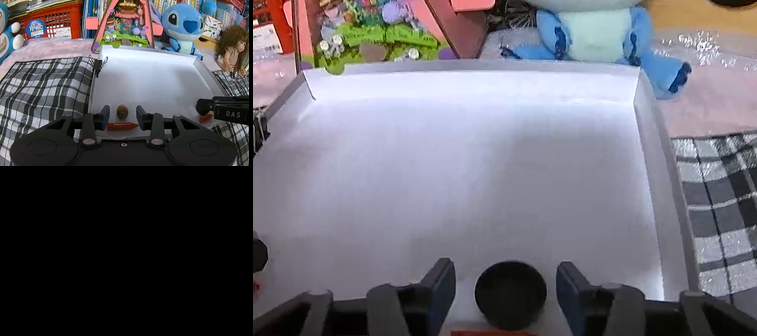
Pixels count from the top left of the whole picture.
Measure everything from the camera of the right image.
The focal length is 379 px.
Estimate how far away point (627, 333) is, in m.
0.069
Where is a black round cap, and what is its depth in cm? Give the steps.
Position in the image: (510, 295)
Endpoints: (474, 296), (546, 296)
Size in pixels = 546 - 474 = 72 px
True size ≈ 3.4 cm
Distance = focal length × true size / size in pixels = 379 × 3.4 / 72 = 17.9 cm
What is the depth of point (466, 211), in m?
0.220
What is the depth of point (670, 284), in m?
0.167
